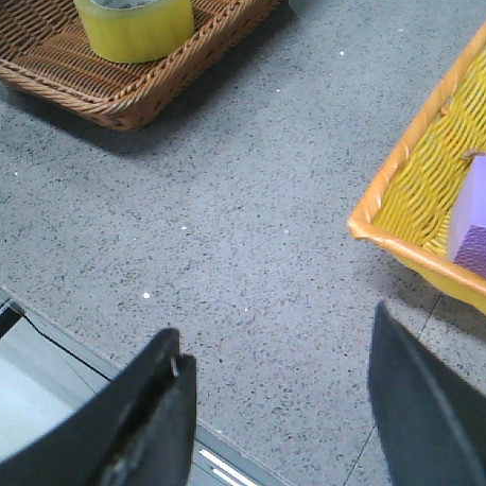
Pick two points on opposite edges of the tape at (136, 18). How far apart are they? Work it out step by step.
Real size ≈ 10.7 cm
Edges: (81, 19), (193, 19)
Size in the image = 193 - 81 = 112 px
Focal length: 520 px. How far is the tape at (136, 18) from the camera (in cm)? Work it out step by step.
Depth = focal length × real size / size in the image = 520 × 10.7 / 112 = 49.7 cm
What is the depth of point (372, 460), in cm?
29.8
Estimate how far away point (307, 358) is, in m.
0.34
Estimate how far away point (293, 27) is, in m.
0.57
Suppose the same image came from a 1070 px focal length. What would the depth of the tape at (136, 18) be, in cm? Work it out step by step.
Depth = focal length × real size / size in the image = 1070 × 10.7 / 112 = 102.2 cm
